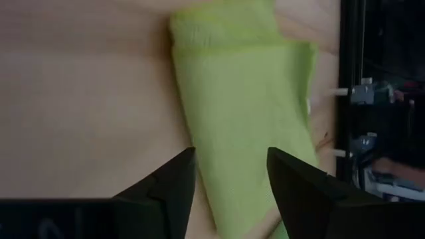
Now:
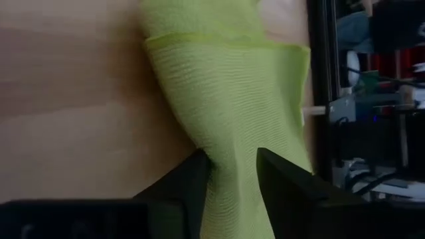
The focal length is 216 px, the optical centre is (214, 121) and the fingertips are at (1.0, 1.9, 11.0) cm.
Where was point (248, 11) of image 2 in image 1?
[264, 13]
